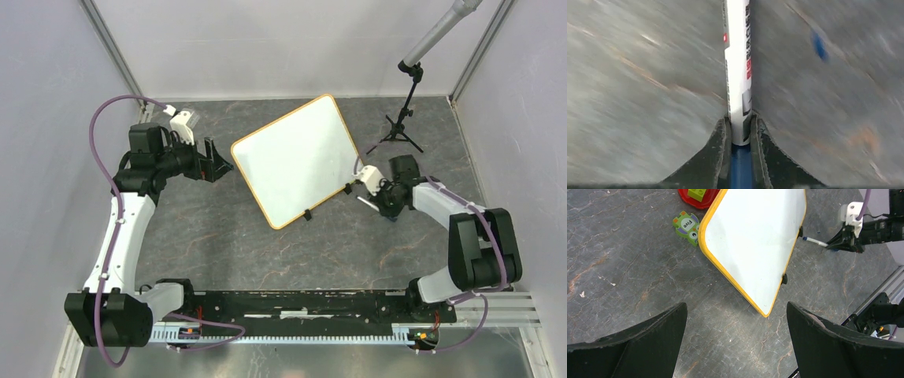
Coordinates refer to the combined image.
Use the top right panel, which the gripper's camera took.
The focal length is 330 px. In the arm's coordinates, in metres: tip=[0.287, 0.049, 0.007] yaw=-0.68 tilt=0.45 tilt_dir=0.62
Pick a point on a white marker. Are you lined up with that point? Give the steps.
White marker: at (735, 19)
Going straight down, the gripper lands at: (742, 122)
Error right in the picture ≈ -0.003 m
Error up in the picture ≈ 0.050 m
Picture right, in the arm's axes = (cos(yaw), sin(yaw)) = (cos(-0.68), sin(-0.68)) = (0.778, -0.629)
Picture up, in the arm's axes = (-sin(yaw), cos(yaw)) = (0.629, 0.778)
Move = error right × picture right + error up × picture up = -0.003 × (0.778, -0.629) + 0.050 × (0.629, 0.778) = (0.029, 0.041) m
New position = tip + move = (0.287, 0.049) + (0.029, 0.041) = (0.316, 0.090) m
Length of the move = √(0.029² + 0.041²) = 0.050 m
Lined up (within 0.02 m)? 0.050 ≥ 0.02, so no
